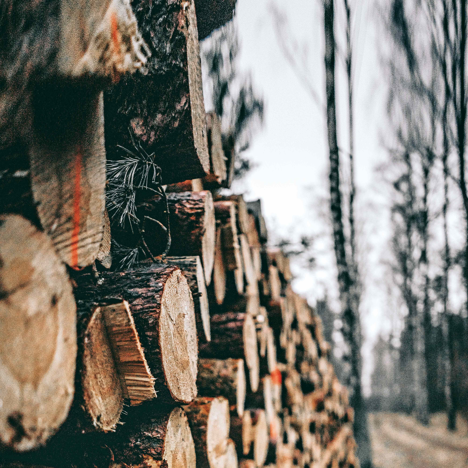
**Question:** Which is further off, the orange paint mark on log seen at x=77, y=207 or the cut log end seen at x=179, y=338?
**Answer:** the cut log end

**Question:** What's the depth of the spot at pixel x=68, y=348 in this frame? Report lengths in inches.
**Answer:** about 21.3 inches

**Question:** Can you measure the orange paint mark on log seen at x=77, y=207 to the cut log end seen at x=179, y=338? Report lengths in inches.
**Answer:** about 11.9 inches

**Question:** does the spot at pixel x=102, y=35 sit closer to the lens than the spot at pixel x=185, y=59 does
**Answer:** yes

**Question:** The spot at pixel x=4, y=112 is how far from the camera? Report lengths in inches.
**Answer:** about 22.7 inches

**Question:** Work out how far the spot at pixel x=68, y=348 is from the spot at pixel x=4, y=112. Report lengths in inches.
**Answer:** about 11.7 inches

**Question:** Please determine how far apart the spot at pixel x=102, y=35 and the spot at pixel x=185, y=59 are. Report lengths in inches.
**Answer:** about 10.1 inches

